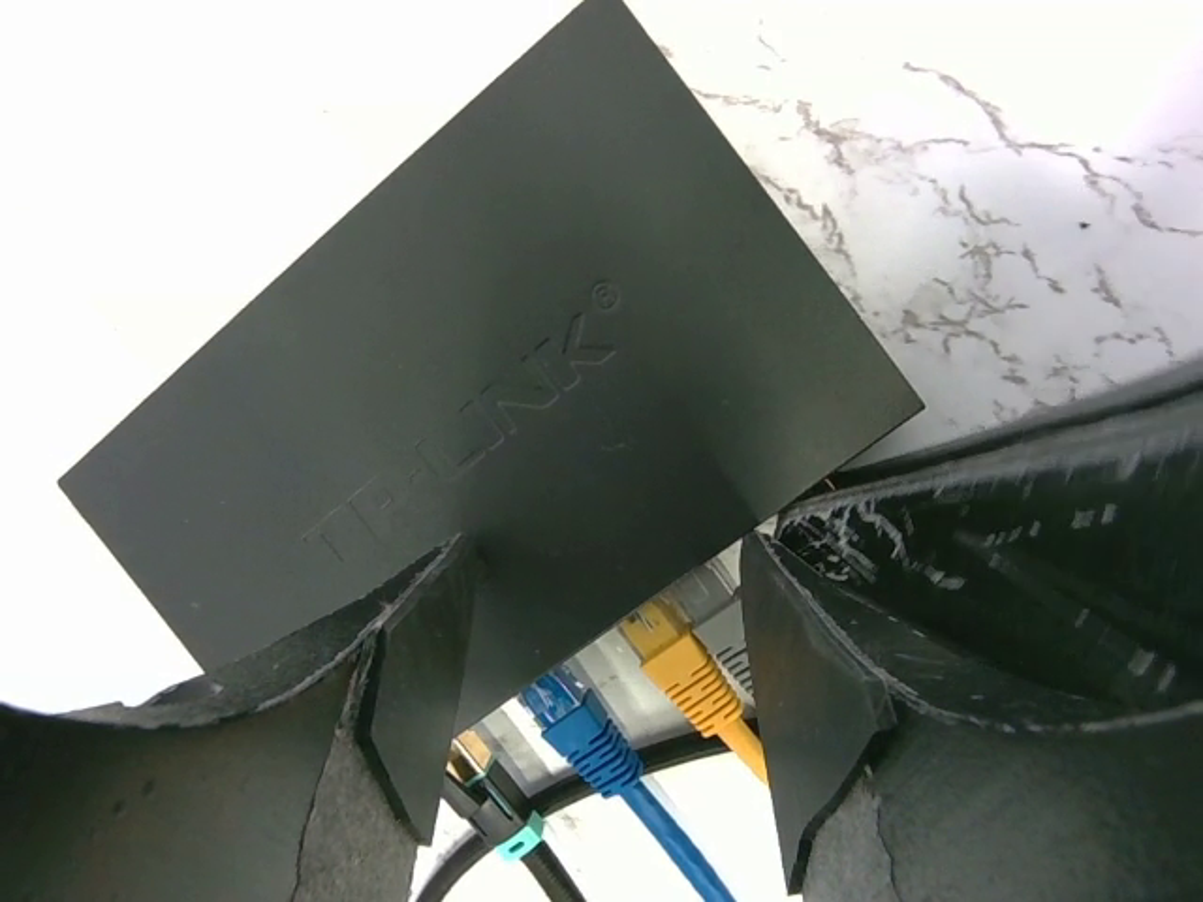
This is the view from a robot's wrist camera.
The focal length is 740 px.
The yellow plug at <679, 662> width?
1: 4.9 cm
2: 1.1 cm
3: 2.3 cm
=> 2
What depth does the camera see the yellow plug at <679, 662> at?
1: 10.4 cm
2: 6.9 cm
3: 15.6 cm
4: 4.6 cm
=> 3
